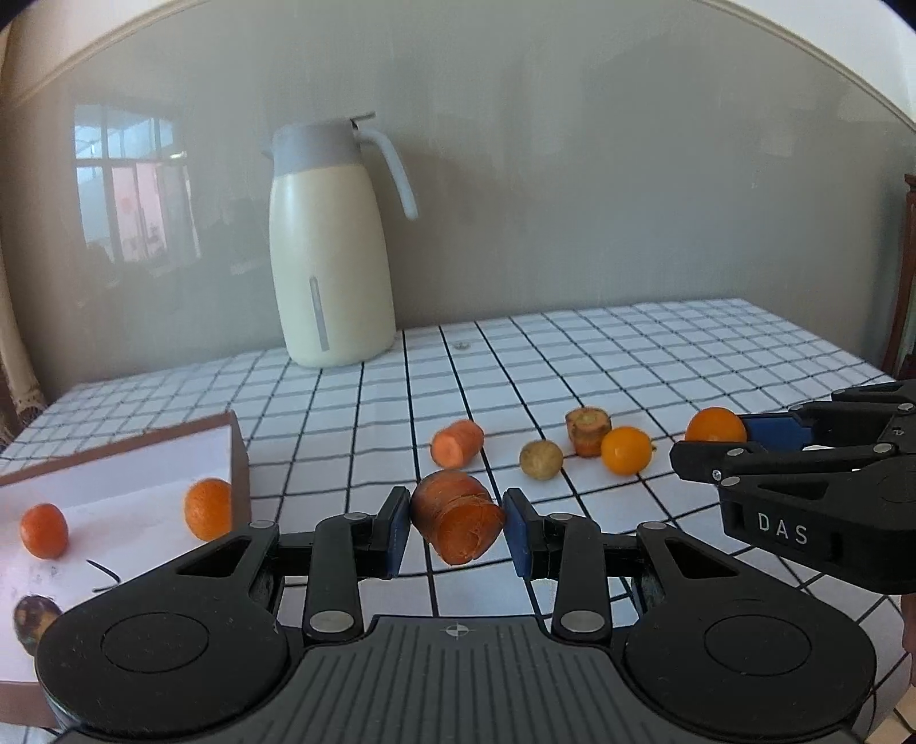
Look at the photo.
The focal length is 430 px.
What's the grasp width for the small brownish round fruit near (540, 459)?
0.03 metres
Quick check: how far is the cream thermos jug near (329, 241) from the carrot stub near (588, 430)?
0.30 metres
How far are the checked counter near (658, 366) and the carrot chunk near (458, 524) from each other?
0.35 metres
